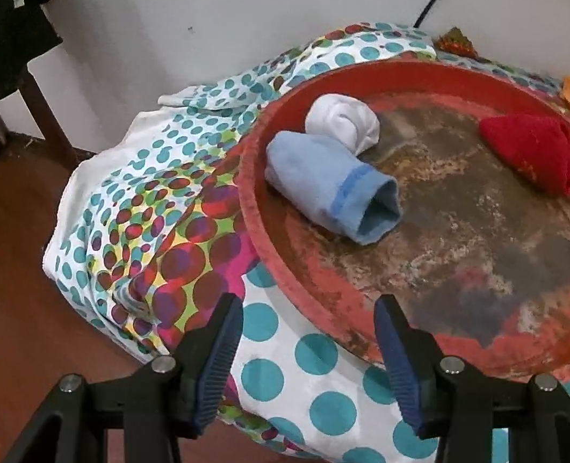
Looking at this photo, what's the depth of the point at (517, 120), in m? I'd say 0.224m.
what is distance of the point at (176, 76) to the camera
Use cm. 68.5cm or so.
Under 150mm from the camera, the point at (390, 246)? nope
